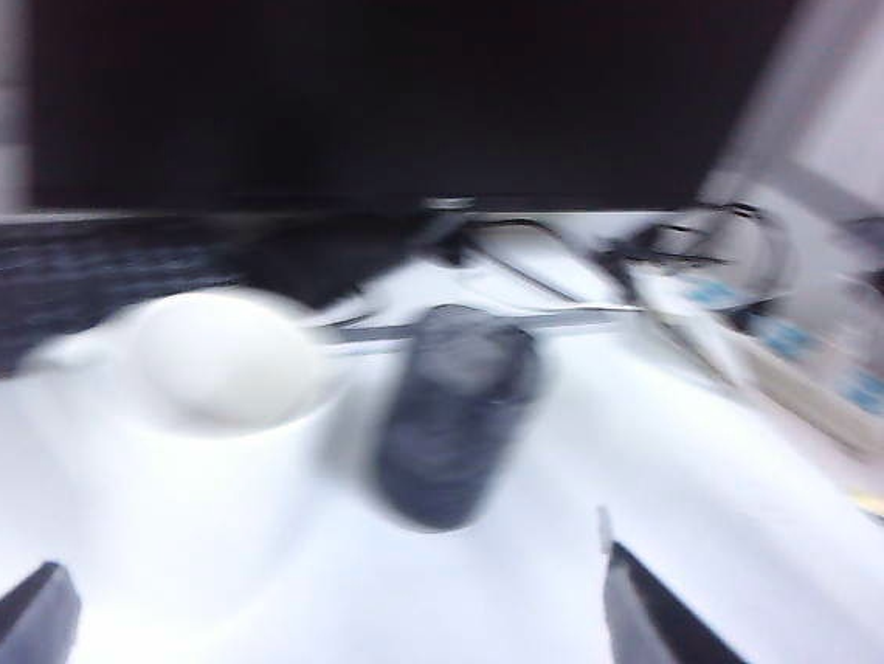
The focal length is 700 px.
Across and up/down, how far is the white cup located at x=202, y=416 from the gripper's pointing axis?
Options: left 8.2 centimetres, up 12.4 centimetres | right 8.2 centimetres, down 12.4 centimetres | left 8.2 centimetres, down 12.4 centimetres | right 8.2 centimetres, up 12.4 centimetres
left 8.2 centimetres, down 12.4 centimetres
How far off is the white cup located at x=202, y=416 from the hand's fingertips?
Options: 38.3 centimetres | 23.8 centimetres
23.8 centimetres
